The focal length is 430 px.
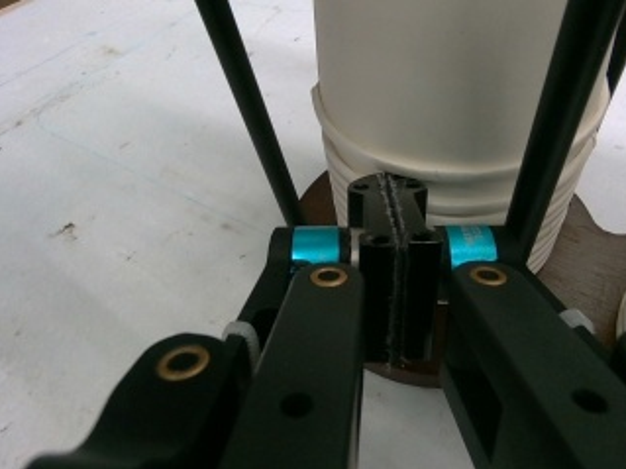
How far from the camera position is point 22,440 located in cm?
13.9

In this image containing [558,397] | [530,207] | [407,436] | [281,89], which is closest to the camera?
[558,397]

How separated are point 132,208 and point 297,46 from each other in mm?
153

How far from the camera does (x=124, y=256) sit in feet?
0.597

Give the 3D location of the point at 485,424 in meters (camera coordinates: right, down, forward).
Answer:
(0.027, 0.029, 0.063)

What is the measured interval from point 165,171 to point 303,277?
6.66 inches

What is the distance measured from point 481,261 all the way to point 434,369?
6.4cm

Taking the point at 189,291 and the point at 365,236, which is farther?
the point at 189,291

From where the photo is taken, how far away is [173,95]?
0.859ft

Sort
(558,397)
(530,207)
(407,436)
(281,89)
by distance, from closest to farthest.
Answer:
(558,397)
(530,207)
(407,436)
(281,89)

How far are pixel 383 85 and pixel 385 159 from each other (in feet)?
0.049

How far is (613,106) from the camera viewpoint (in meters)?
0.190

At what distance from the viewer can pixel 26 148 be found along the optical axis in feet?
0.820

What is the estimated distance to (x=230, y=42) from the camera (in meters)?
0.094

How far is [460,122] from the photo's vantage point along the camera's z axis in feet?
0.275

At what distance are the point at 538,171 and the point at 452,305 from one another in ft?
0.088

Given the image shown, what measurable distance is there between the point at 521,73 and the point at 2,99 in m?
0.329

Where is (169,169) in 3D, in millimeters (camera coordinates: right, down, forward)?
(-69, -32, 215)

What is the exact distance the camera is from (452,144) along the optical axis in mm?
81

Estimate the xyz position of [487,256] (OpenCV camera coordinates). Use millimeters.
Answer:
(30, 4, 70)

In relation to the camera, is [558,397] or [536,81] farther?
[536,81]

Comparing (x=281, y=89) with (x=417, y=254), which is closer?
(x=417, y=254)

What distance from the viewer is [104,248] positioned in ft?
0.613
